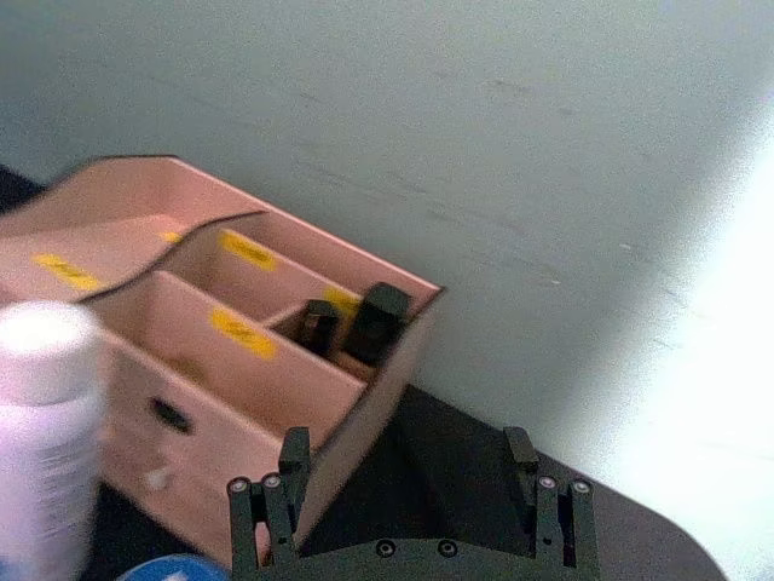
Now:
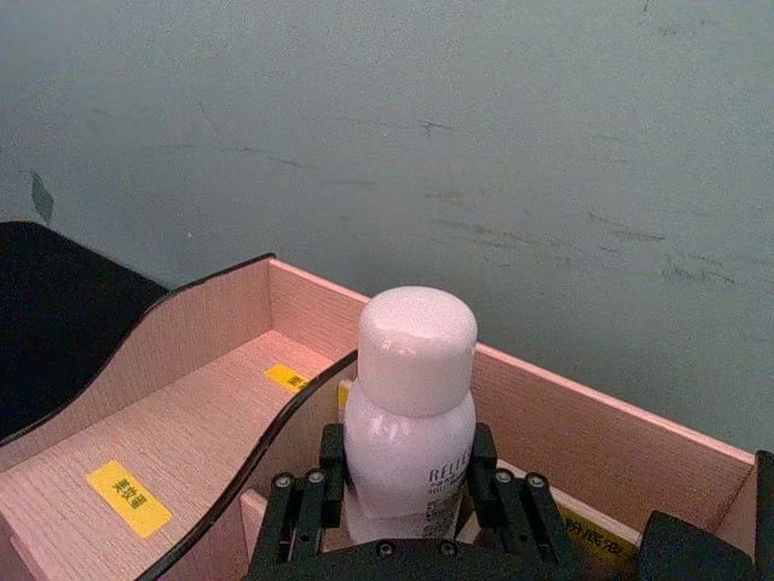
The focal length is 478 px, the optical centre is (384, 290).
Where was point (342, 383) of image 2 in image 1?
[226, 230]
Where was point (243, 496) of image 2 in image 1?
[160, 272]
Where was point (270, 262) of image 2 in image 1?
[171, 161]
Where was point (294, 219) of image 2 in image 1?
[185, 144]
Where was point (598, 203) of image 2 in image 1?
[392, 166]
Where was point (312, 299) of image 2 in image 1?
[201, 191]
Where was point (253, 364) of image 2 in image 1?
[148, 229]
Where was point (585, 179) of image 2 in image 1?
[387, 150]
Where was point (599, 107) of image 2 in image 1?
[399, 109]
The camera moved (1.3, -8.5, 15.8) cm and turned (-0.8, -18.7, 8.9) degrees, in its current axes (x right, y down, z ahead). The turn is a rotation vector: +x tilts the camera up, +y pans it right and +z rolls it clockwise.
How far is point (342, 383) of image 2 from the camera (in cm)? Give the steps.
In image 1: (226, 230)
Lens distortion: small
Without the rotation = (226, 230) rotated by (0.8, 18.7, -8.9) degrees = (379, 239)
Parallax in y = 239 − 383 = -144 px
Pixels from centre = 239 − 290 = -51 px
Depth = (focal length × move down − pixels from centre × move ahead) ÷ parallax = (478 × (-8.5) − (-51) × 15.8) ÷ (-144) = (-4063 − (-805.8)) ÷ (-144) = -3257.2 ÷ (-144) = 22.6 cm
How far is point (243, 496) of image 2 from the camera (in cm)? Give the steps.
In image 1: (160, 272)
Lens distortion: small
Without the rotation = (160, 272) rotated by (0.8, 18.7, -8.9) degrees = (329, 287)
Parallax in y = 287 − 496 = -209 px
Pixels from centre = 287 − 290 = -3 px
Depth = (focal length × move down − pixels from centre × move ahead) ÷ parallax = (478 × (-8.5) − (-3) × 15.8) ÷ (-209) = (-4063 − (-47.4)) ÷ (-209) = -4015.6 ÷ (-209) = 19.2 cm
